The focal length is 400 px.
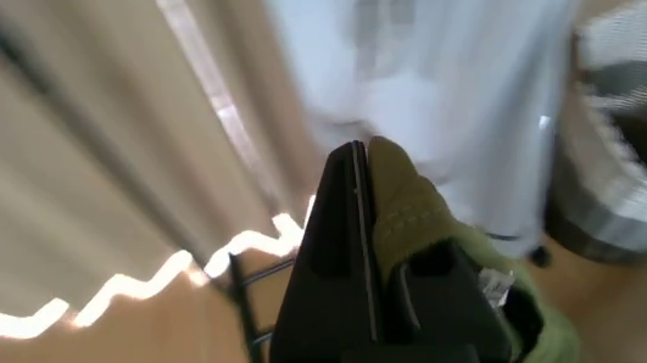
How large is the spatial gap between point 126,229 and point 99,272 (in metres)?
0.212

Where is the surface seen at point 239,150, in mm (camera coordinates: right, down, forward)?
(-183, -67, 862)

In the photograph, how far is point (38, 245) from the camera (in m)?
0.933

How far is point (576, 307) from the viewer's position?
91.6 centimetres

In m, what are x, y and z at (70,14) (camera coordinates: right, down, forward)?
(-0.377, -0.250, 0.594)

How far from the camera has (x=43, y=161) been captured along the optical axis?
744 millimetres

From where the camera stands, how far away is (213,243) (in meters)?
1.106

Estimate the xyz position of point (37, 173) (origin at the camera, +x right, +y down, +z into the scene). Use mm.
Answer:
(-531, -15, 747)

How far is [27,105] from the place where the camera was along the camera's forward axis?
67.0 cm

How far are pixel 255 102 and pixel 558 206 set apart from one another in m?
0.746

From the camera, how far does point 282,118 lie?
0.850 meters

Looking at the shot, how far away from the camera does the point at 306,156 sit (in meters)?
0.969

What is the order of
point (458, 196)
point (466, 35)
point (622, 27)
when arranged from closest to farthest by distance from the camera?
point (466, 35) < point (458, 196) < point (622, 27)

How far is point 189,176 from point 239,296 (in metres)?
0.362

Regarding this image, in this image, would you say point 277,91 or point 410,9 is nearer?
point 410,9

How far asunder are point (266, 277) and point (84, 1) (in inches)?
29.95

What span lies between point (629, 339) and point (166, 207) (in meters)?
1.076

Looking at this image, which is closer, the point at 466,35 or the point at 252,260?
the point at 466,35

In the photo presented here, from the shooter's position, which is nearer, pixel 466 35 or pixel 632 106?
pixel 466 35

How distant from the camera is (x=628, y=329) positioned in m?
0.868

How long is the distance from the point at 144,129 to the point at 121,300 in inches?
24.22

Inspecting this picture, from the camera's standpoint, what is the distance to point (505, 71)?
1.416 feet

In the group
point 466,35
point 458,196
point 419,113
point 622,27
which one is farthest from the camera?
point 622,27
